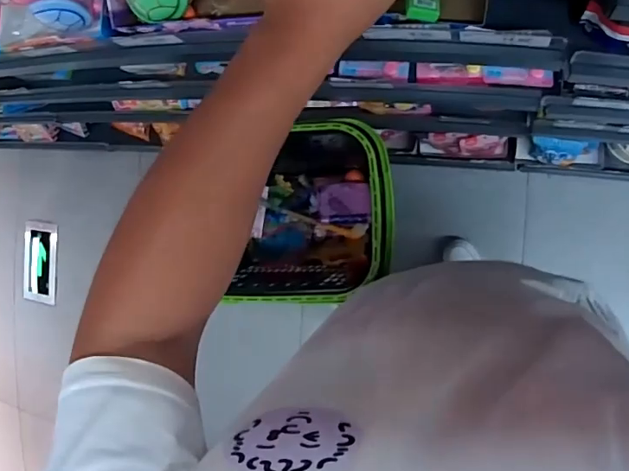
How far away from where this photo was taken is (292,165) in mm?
1424

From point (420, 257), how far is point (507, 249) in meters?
0.232

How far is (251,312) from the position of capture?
1.015 meters

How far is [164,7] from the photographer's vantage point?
0.583m

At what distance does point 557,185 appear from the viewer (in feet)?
4.081

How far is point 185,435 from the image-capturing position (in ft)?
0.953

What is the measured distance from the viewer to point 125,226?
1.070 feet

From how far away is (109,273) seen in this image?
0.319 metres

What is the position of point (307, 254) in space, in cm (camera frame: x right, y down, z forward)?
(-1.8, 4.7, 132.7)

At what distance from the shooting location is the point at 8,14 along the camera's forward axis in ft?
2.243

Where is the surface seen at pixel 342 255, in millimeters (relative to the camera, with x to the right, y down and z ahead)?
(69, 50, 1312)

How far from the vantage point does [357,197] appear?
4.333ft

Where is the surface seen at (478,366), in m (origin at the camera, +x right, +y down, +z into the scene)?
(0.098, 0.081, 0.306)

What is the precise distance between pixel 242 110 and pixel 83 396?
19.2cm
